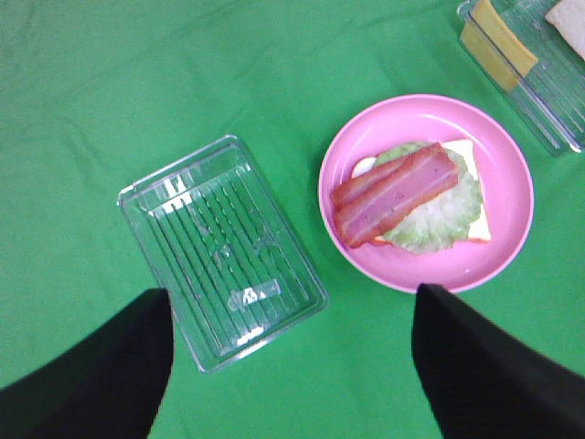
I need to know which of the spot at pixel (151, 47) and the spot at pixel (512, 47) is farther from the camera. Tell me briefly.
The spot at pixel (151, 47), by depth.
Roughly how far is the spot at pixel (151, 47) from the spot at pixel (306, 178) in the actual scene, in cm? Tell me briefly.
About 24.4 cm, straight-line.
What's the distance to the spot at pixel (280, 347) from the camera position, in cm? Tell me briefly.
Looks like 44.8 cm.
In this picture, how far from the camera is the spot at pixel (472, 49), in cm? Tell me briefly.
Close to 50.8 cm.
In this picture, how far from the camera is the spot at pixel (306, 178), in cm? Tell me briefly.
Depth: 48.8 cm.
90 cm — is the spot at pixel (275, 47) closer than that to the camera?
yes
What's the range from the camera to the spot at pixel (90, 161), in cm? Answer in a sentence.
Its depth is about 50.2 cm.
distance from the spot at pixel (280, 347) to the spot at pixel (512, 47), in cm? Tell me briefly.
About 37.0 cm, straight-line.
